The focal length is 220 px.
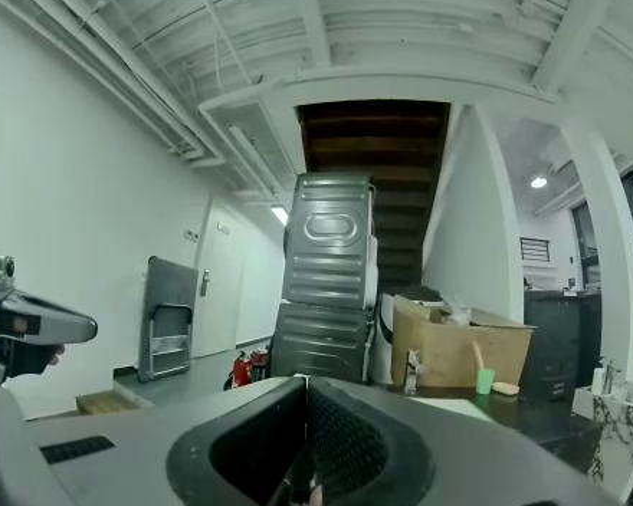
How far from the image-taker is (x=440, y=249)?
2.099 metres

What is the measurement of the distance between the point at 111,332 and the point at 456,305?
2452 mm

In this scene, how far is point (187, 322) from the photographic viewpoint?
1966 millimetres

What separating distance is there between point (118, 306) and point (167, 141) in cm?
166.5

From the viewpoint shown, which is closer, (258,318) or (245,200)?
(245,200)

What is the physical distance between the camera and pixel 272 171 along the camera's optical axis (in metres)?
2.572

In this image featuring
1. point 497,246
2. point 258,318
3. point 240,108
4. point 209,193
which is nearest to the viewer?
point 497,246

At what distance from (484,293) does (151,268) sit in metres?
2.565

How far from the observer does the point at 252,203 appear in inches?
135.31

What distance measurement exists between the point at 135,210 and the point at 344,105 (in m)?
2.108

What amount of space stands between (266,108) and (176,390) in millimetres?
2489

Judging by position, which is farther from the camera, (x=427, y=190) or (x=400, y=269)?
(x=400, y=269)

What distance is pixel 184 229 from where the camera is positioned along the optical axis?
2.247m

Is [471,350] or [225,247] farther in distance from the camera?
[225,247]

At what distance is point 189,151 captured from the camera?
6.738ft

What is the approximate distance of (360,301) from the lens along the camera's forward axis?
1.147 m

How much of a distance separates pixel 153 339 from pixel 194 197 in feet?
5.490

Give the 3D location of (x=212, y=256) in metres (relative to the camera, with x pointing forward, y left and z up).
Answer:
(2.698, 1.376, -0.032)

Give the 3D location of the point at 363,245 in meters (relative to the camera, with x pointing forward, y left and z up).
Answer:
(1.227, -0.266, 0.047)

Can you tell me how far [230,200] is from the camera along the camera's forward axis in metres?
3.088

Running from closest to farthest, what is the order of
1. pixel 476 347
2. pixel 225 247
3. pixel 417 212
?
pixel 476 347 < pixel 417 212 < pixel 225 247

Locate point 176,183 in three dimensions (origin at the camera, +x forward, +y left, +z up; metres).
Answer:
(2.107, 1.530, 0.798)

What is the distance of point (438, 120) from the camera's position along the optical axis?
5.182 ft
